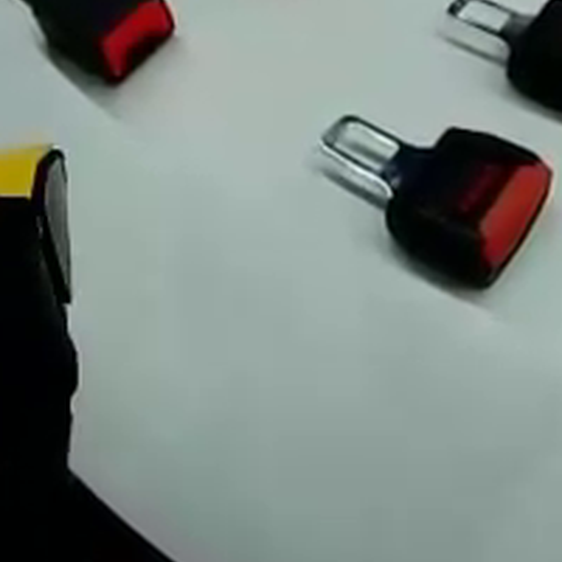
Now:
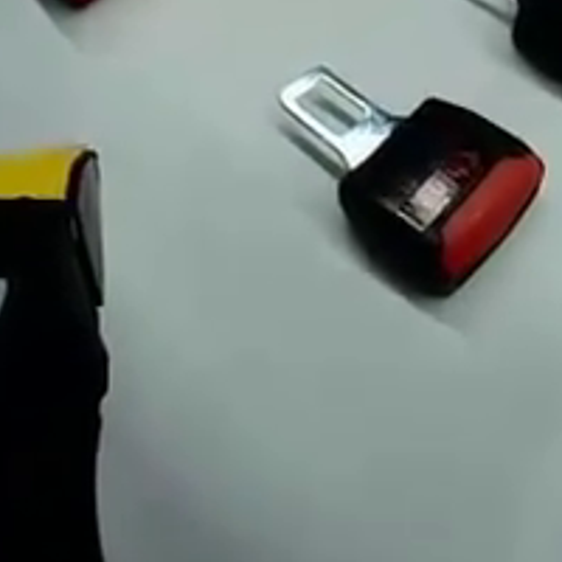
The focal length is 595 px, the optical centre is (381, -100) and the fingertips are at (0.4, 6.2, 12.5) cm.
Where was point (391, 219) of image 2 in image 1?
[433, 226]
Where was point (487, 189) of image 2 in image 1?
[510, 194]
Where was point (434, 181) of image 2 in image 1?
[466, 191]
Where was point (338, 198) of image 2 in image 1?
[384, 222]
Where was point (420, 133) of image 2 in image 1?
[447, 156]
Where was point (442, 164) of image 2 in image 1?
[471, 177]
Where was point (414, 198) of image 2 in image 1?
[452, 206]
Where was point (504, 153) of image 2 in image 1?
[520, 163]
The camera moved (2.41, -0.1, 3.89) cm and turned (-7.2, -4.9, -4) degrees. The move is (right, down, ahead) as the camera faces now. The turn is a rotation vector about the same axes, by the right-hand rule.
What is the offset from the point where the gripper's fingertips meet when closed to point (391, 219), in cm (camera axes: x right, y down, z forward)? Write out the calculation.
Same point in image 1: (433, 226)
Lens distortion: too large to triangulate
Depth ≈ 14.8 cm
Right of the camera ≈ 0.3 cm
Down from the camera ≈ 8.8 cm
From the fingertips = (right, down, depth) - fingertips = (0.3, 8.8, 14.8) - (0.4, 6.2, 12.5) = (-0.1, 2.6, 2.3) cm
Between the fingers? no
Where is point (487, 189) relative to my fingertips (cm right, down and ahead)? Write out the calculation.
Same point in image 1: (510, 194)
Lens distortion: too large to triangulate
Depth ≈ 15.1 cm
Right of the camera ≈ 3.0 cm
Down from the camera ≈ 8.1 cm
From the fingertips = (right, down, depth) - fingertips = (3.0, 8.1, 15.1) - (0.4, 6.2, 12.5) = (2.6, 1.9, 2.6) cm
Between the fingers? no
